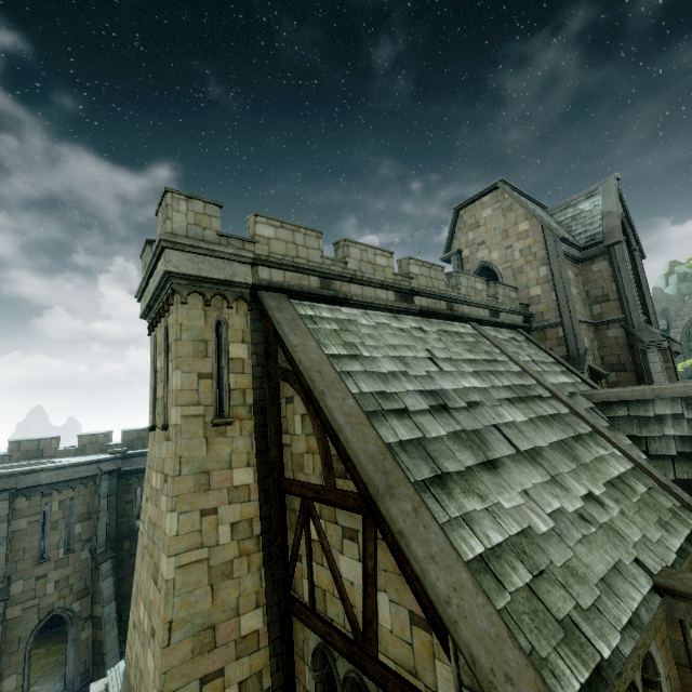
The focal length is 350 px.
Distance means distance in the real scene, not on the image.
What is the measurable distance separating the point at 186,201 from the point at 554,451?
36.1 ft

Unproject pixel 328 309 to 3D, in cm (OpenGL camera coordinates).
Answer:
(-52, 106, -1015)

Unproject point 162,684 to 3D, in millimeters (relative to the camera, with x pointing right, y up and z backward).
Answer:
(-3261, -6031, -6156)

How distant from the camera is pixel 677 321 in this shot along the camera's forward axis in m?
40.1

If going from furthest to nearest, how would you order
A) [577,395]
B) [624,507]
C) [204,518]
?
[577,395]
[624,507]
[204,518]

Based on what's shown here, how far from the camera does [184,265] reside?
7.92m

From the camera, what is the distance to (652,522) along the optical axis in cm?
798

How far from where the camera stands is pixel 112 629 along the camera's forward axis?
56.9 ft

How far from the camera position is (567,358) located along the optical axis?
54.2ft

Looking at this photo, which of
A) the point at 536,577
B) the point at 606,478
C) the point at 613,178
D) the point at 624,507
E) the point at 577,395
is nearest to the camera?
the point at 536,577

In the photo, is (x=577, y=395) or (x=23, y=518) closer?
(x=577, y=395)

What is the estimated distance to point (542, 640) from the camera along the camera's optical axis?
14.9ft

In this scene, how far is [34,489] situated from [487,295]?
22720mm

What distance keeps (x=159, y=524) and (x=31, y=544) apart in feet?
45.8

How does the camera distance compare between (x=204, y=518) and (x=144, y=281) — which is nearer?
(x=204, y=518)

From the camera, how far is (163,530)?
284 inches

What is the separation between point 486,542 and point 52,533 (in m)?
20.2

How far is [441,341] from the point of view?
38.9 ft

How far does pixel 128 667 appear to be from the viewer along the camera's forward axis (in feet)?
28.2

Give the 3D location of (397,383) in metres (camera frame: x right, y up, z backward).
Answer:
(1.24, -0.90, -8.36)

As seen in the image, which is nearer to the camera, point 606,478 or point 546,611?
point 546,611

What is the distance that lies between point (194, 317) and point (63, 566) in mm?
17106

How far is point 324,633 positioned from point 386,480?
3.38m
